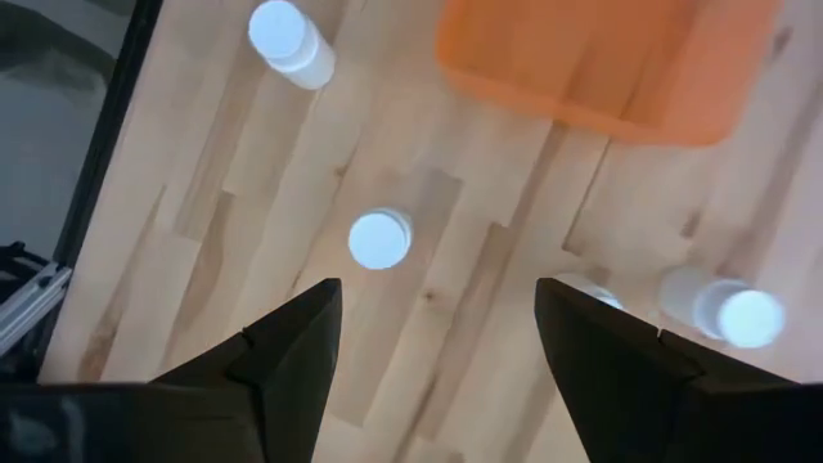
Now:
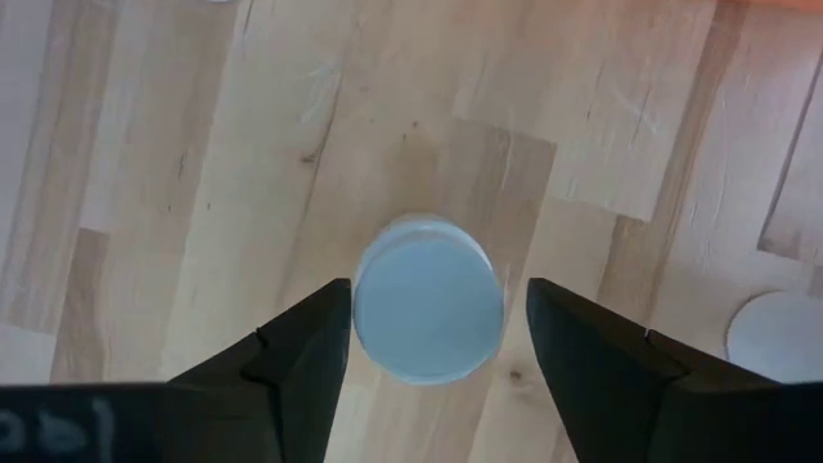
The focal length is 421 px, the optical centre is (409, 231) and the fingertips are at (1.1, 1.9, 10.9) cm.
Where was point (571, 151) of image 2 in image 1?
[471, 185]
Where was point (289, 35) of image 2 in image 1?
[338, 112]
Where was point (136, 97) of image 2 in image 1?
[259, 131]
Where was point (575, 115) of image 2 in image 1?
[475, 167]
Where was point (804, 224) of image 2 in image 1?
[586, 240]
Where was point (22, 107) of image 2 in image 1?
[203, 128]
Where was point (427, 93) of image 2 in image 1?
[402, 148]
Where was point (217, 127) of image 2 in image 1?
[296, 152]
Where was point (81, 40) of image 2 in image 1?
[237, 99]
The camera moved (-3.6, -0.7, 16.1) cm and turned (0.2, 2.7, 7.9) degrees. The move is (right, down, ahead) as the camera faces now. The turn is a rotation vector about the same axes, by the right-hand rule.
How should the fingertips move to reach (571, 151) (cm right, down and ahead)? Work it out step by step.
In image 1: (471, 185)
Lens distortion: small
Corrected for the turn = (471, 185) rotated by (-0.2, -2.7, -7.9) degrees = (444, 180)
Shift in x = 444 - 571 = -127 px
Pixels from centre = 444 - 409 = 35 px
Depth = (focal length · move right - pixels from centre · move ahead) / shift = (421 · (-3.6) - 35 · 16.1) / (-127) = (-1515.6 - 563.5) / (-127) = -2079.1 / (-127) = 16.4 cm
Right of the camera = (x - centre x) · depth / focal length = (571 - 409) · 16.4 / 421 = 6.3 cm
Down from the camera = (y - centre y) · depth / focal length = (151 - 231) · 16.4 / 421 = -3.1 cm
From the fingertips = (right, down, depth) - fingertips = (6.3, -3.1, 16.4) - (1.1, 1.9, 10.9) = (5.2, -5.0, 5.5) cm
Would closing now pinch that exact spot? no
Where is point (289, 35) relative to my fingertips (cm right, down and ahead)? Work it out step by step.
In image 1: (338, 112)
Lens distortion: small
Corrected for the turn = (338, 112) rotated by (-0.2, -2.7, -7.9) degrees = (302, 125)
Shift in y = 125 - 35 = 90 px
Pixels from centre = 125 - 231 = -106 px
Depth = (focal length · move down - pixels from centre · move ahead) / shift = (421 · (-0.7) - (-106) · 16.1) / 90 = (-294.7 - (-1706.6)) / 90 = 1411.9 / 90 = 15.7 cm
Right of the camera = (x - centre x) · depth / focal length = (289 - 409) · 15.7 / 421 = -4.5 cm
Down from the camera = (y - centre y) · depth / focal length = (35 - 231) · 15.7 / 421 = -7.3 cm
From the fingertips = (right, down, depth) - fingertips = (-4.5, -7.3, 15.7) - (1.1, 1.9, 10.9) = (-5.6, -9.2, 4.8) cm
Would closing now pinch that exact spot? no
